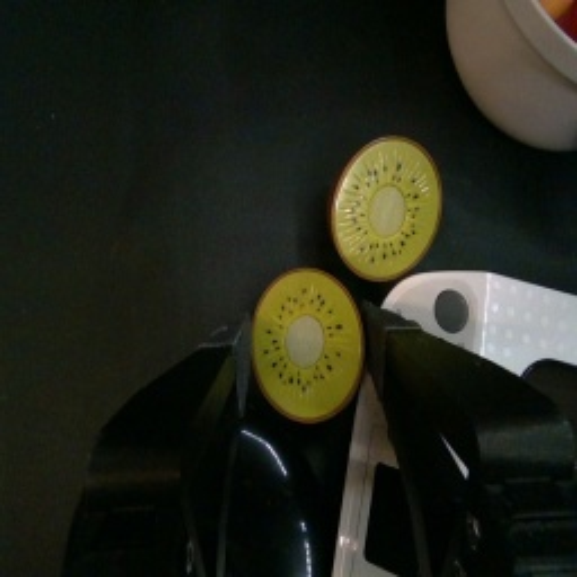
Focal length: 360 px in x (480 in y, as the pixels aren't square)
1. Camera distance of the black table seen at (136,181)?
16.1 cm
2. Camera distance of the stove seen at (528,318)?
14.8 cm
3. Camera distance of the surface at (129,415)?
7.9 cm
